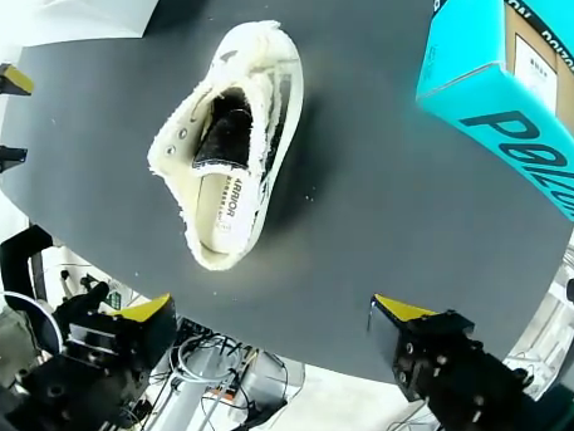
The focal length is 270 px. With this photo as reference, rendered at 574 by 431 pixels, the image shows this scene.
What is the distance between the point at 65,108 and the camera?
28.6 cm

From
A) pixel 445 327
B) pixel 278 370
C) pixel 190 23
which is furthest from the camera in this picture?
pixel 278 370

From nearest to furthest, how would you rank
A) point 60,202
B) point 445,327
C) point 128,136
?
point 445,327 < point 128,136 < point 60,202

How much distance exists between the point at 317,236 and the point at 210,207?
4.82 inches

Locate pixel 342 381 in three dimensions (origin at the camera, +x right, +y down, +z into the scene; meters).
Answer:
(0.313, 0.913, 1.228)

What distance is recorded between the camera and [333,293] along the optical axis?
31.4cm

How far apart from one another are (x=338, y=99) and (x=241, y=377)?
1059 mm

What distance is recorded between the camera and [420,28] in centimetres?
23.2

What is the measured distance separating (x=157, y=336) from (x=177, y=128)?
0.168 m

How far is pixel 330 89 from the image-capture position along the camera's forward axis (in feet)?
0.861

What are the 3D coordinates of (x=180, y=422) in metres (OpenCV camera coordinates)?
(-0.380, 0.769, 0.690)

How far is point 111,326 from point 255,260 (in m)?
0.247

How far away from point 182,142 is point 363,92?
19.6cm

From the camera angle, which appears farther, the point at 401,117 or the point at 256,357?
the point at 256,357

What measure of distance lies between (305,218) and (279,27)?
226mm

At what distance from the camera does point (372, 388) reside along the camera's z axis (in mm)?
1235

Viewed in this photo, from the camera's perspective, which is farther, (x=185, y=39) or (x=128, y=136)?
(x=128, y=136)

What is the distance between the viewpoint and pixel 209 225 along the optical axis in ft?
0.895

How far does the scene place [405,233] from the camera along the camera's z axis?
0.290 metres

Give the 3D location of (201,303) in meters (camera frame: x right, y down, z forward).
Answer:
(-0.115, 0.120, 0.333)

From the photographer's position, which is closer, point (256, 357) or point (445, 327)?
point (445, 327)

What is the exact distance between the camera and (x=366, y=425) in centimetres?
133.0

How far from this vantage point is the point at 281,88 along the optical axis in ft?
0.726
